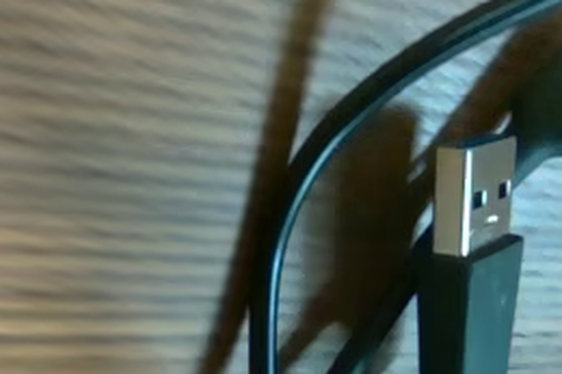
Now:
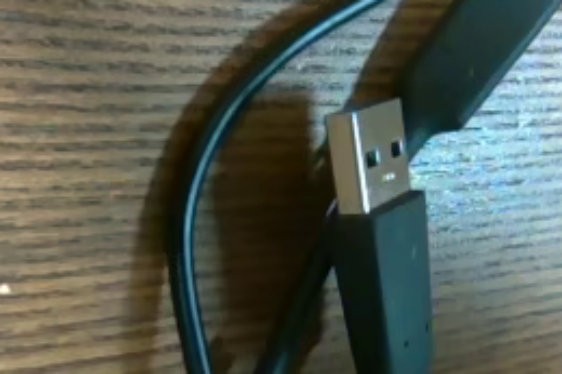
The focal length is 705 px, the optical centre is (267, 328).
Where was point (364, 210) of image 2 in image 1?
moved
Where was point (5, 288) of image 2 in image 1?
out of view
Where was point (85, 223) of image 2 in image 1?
out of view
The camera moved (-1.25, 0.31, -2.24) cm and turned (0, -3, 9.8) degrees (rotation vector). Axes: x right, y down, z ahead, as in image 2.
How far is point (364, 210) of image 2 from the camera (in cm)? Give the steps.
In image 1: it moved, so can't triangulate
Depth by eye ≈ 8.7 cm
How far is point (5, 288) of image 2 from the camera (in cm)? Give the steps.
In image 1: out of view, so can't triangulate
Depth by eye ≈ 8.5 cm
